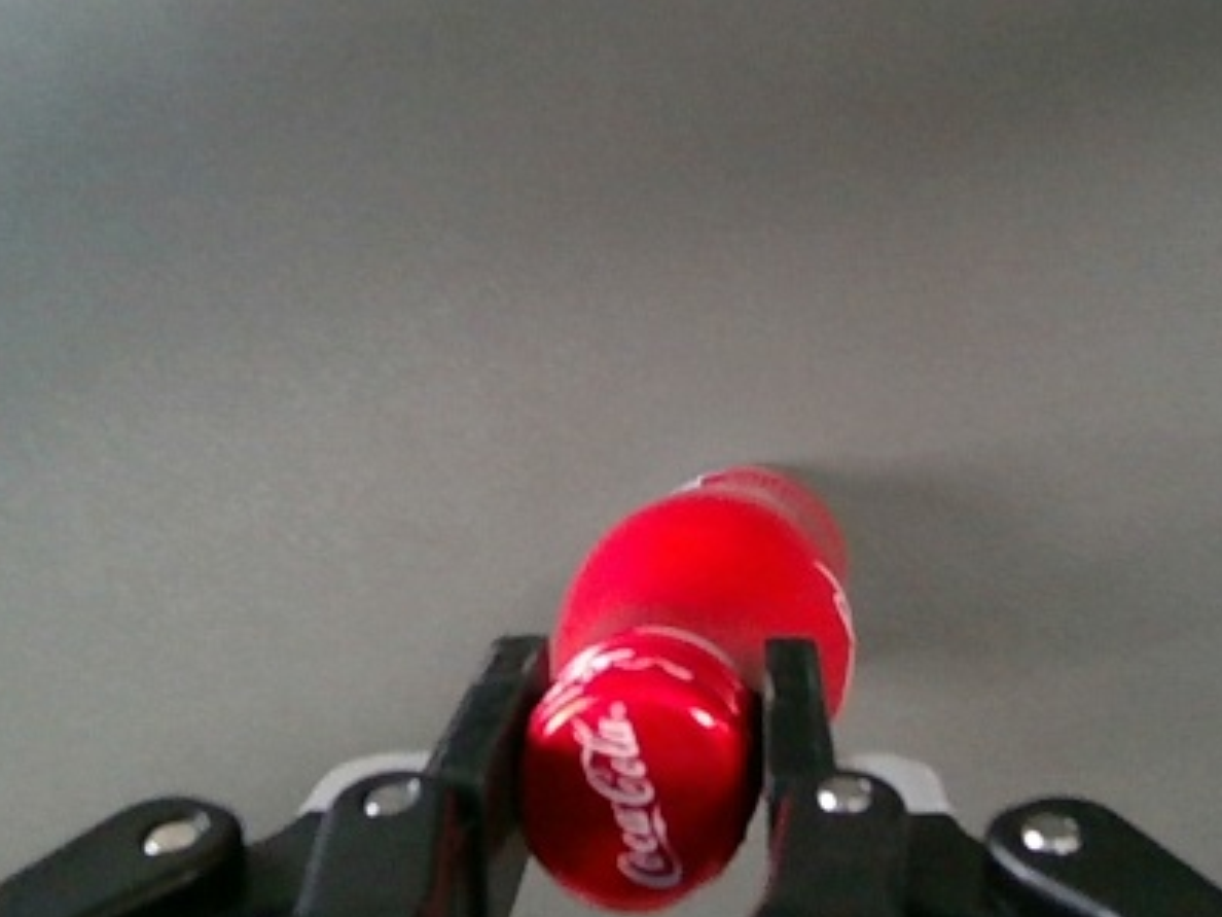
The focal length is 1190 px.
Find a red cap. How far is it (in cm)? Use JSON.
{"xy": [640, 773], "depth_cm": 13.3}
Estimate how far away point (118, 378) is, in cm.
33.6
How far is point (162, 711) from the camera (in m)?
0.325
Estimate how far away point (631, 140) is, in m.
0.324
